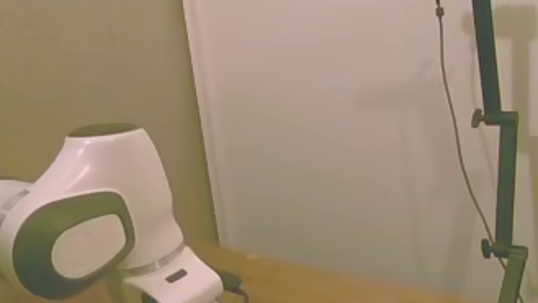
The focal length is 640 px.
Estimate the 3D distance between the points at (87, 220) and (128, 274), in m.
0.093
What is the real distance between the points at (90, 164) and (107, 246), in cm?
7.4
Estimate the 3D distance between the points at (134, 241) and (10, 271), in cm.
10.7
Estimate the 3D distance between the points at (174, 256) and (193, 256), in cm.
2.2
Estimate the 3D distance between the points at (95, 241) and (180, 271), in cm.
10.1
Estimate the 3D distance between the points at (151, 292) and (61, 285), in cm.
9.1
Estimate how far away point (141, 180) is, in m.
0.587
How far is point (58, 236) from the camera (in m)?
0.518
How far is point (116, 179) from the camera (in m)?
0.573
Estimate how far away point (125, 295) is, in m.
0.614
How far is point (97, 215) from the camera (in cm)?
54.0
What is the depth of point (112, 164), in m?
0.571
